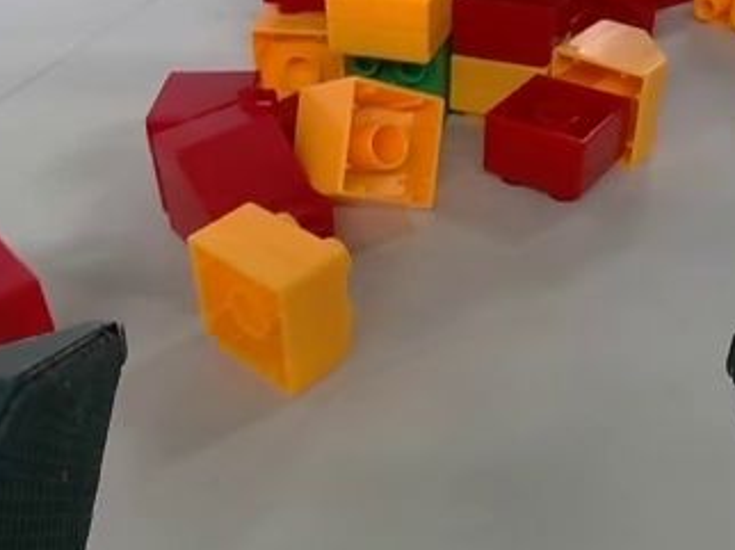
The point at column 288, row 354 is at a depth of 7.9 in.
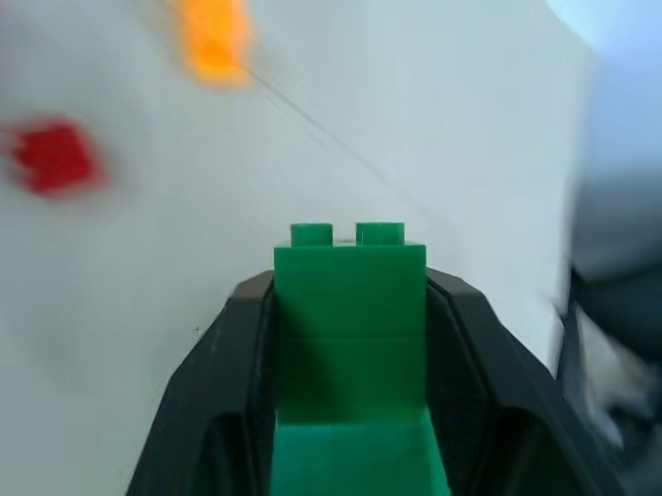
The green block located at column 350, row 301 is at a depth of 3.2 in.
